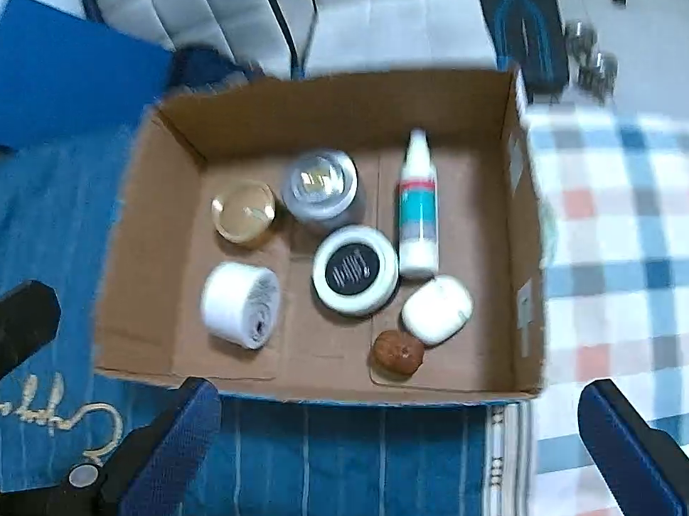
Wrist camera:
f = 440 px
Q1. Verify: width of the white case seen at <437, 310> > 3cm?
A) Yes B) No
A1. A)

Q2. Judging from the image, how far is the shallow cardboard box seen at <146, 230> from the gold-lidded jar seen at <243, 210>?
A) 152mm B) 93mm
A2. B)

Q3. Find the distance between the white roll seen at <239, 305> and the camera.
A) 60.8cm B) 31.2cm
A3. B)

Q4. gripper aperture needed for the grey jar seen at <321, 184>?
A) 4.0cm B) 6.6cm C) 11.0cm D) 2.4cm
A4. B)

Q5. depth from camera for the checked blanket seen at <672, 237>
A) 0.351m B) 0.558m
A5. A)

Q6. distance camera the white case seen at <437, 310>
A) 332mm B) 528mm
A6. A)

